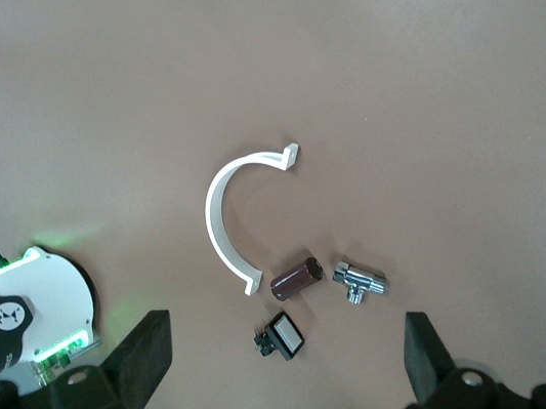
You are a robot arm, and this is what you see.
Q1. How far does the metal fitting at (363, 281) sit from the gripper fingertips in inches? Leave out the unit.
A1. 11.3

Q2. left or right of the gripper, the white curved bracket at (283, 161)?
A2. left

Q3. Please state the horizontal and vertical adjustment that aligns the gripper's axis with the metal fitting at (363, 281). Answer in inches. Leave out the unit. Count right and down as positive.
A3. (2.6, 2.7)

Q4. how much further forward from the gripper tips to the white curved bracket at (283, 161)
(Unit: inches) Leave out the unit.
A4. 11.0

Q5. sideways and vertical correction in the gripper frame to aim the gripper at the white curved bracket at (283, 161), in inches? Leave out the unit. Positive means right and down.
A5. (-0.9, -2.5)

